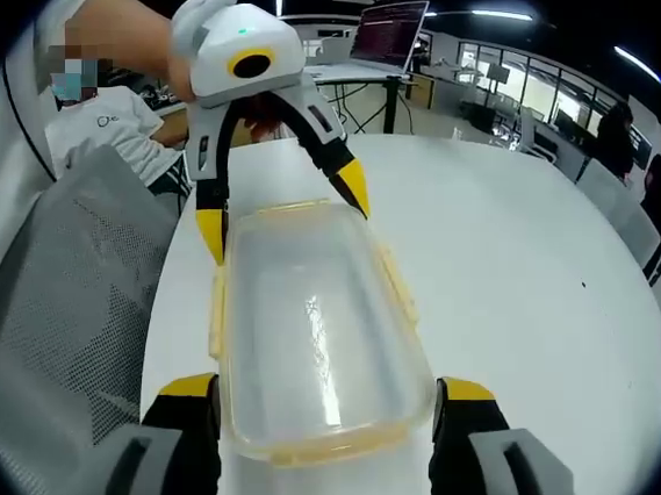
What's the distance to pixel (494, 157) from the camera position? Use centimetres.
51.4 cm
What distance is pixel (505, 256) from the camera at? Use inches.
10.5 in
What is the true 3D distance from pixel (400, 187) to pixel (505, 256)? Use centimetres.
18.9 cm
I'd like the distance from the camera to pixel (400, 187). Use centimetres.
36.3 cm
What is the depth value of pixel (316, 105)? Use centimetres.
16.7 cm
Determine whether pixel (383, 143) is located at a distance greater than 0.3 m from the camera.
yes
